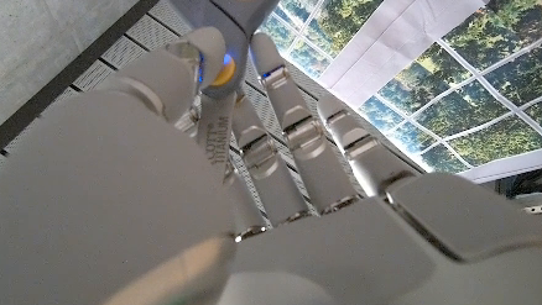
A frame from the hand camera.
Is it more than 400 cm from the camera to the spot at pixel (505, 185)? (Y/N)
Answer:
N
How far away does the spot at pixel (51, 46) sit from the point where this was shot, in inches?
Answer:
~47.9 in
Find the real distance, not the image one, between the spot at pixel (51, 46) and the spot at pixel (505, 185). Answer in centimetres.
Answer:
~279.1 cm
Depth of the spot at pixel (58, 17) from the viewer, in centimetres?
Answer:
~117.0 cm
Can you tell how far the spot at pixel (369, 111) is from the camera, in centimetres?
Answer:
~85.9 cm
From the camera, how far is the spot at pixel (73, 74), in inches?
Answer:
~53.6 in
